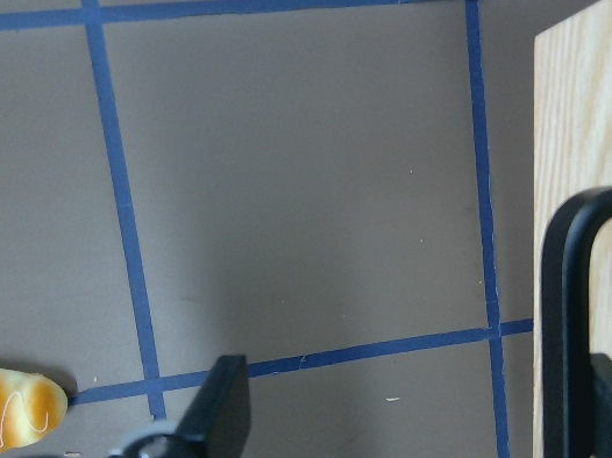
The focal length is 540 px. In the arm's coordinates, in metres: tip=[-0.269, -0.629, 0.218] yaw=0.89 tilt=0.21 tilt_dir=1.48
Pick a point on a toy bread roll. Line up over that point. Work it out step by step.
Toy bread roll: pixel (27, 402)
Going straight down, the gripper lands at: (340, 267)
Offset right in the picture: about -0.192 m
Offset up in the picture: about -0.072 m
Picture right, in the arm's axes = (cos(yaw), sin(yaw)) = (cos(0.89), sin(0.89)) = (0.629, 0.777)
Picture up, in the arm's axes = (-sin(yaw), cos(yaw)) = (-0.777, 0.629)
Move = offset right * picture right + offset up * picture up = -0.192 * (0.629, 0.777) + (-0.072) * (-0.777, 0.629) = (-0.065, -0.194) m
New position = tip + move = (-0.269, -0.629) + (-0.065, -0.194) = (-0.334, -0.823) m
Distance to move = sqrt((-0.065)^2 + (-0.194)^2) = 0.205 m
Lined up to begin with (within 0.02 m)? 0.205 >= 0.02, so no
